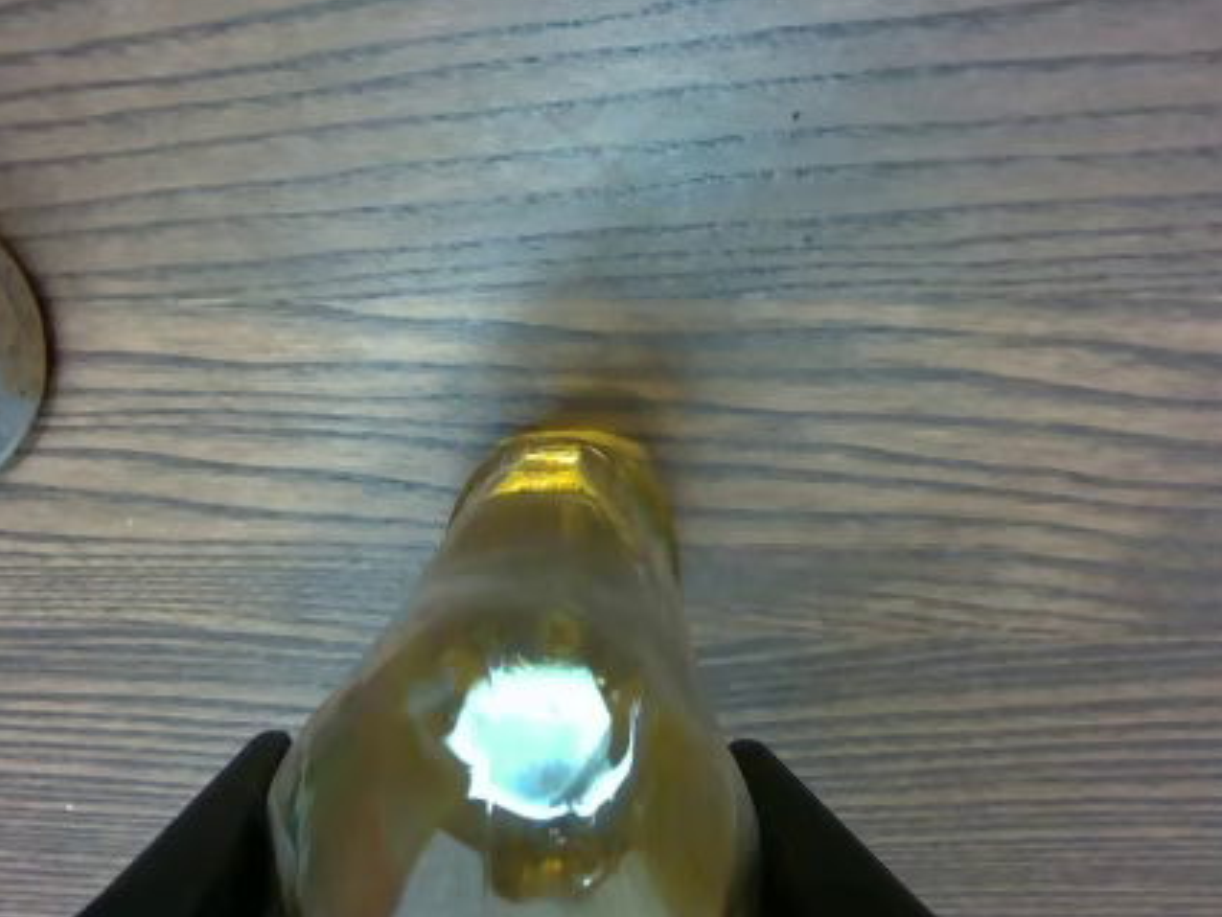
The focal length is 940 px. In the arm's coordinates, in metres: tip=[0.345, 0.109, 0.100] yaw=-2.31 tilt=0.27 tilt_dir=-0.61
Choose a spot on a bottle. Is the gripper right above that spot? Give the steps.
Bottle: pixel (510, 803)
Spot straight below the gripper: (536, 786)
Gap right in the image ≈ -0.001 m
Gap up in the image ≈ 0.009 m
Image right, in the arm's axes = (cos(yaw), sin(yaw)) = (cos(-2.31), sin(-2.31)) = (-0.674, -0.739)
Image up, in the arm's axes = (-sin(yaw), cos(yaw)) = (0.739, -0.674)
Move = gap right × image right + gap up × image up = -0.001 × (-0.674, -0.739) + 0.009 × (0.739, -0.674) = (0.007, -0.005) m
Target = tip + move = (0.345, 0.109) + (0.007, -0.005) = (0.352, 0.104) m
Length of the move = √(0.007² + (-0.005)²) = 0.009 m
Lined up (within 0.02 m)? 0.009 < 0.02, so yes
